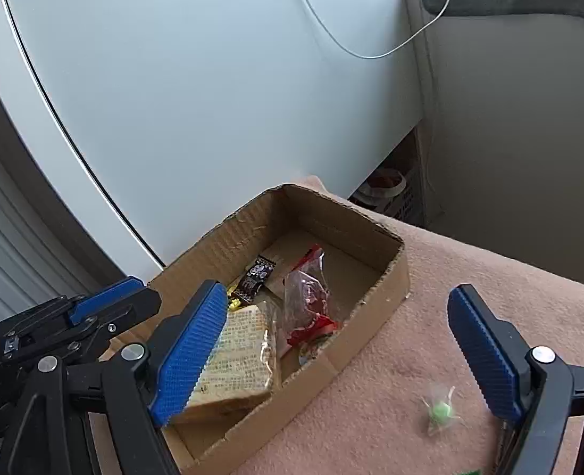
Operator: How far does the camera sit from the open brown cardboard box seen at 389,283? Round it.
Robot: ~23 centimetres
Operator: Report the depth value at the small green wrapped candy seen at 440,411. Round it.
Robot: ~19 centimetres
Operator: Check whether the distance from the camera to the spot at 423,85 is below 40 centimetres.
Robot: no
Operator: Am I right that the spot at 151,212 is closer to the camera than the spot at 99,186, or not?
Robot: no
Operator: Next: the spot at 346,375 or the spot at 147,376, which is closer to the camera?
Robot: the spot at 147,376
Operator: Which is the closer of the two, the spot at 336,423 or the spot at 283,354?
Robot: the spot at 336,423
